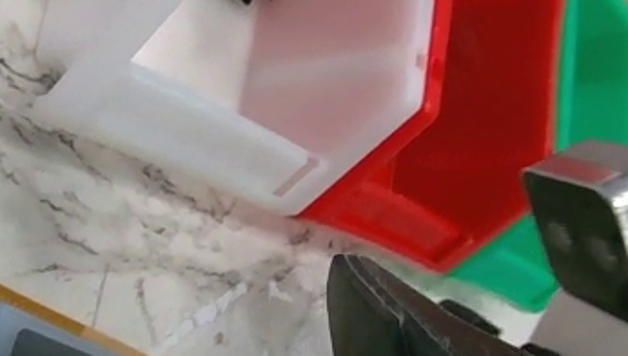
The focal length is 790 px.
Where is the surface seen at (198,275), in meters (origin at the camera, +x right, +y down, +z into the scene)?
(-0.046, 0.038, 0.307)

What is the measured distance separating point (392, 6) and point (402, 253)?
120 mm

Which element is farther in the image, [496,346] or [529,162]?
[529,162]

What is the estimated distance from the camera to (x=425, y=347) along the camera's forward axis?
10.1cm

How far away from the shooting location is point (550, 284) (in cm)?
47.7

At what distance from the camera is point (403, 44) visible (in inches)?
11.33

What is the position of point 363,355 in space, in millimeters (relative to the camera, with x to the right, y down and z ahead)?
(7, 27, 125)

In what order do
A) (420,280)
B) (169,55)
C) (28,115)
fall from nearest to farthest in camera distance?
(28,115)
(169,55)
(420,280)

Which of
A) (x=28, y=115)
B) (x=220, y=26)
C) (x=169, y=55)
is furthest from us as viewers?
(x=220, y=26)

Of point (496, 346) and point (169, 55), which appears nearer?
point (496, 346)

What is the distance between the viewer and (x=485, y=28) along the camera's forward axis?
0.416m

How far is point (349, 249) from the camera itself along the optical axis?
15.41 inches

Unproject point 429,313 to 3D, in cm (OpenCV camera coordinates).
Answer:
(1.5, 1.9, 11.4)

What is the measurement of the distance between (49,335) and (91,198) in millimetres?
51

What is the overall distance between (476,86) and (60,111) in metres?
0.244

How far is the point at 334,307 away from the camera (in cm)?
14.6

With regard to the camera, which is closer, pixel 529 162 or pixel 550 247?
pixel 550 247

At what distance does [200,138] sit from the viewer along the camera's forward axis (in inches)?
9.94

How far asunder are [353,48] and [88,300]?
0.134 m

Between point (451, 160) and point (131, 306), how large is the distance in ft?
0.627

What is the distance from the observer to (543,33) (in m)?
0.397

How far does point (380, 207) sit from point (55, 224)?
13.7cm

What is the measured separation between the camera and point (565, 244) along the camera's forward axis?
0.229 metres
